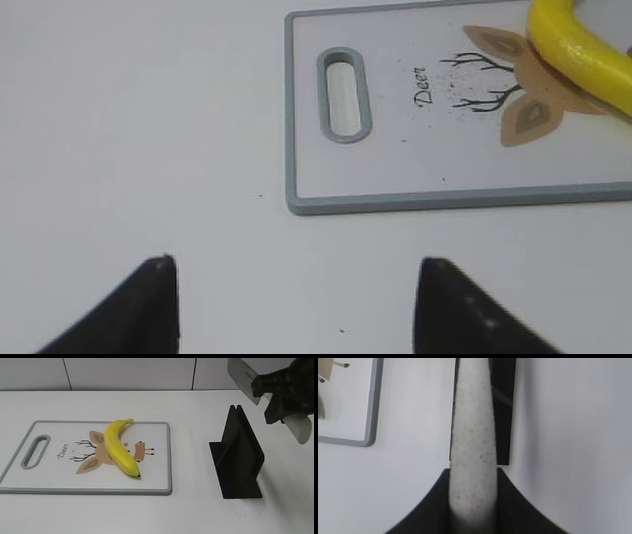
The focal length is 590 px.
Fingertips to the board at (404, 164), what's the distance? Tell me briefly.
The Euclidean distance from the gripper fingertips to the board at (404, 164) is 322 mm.
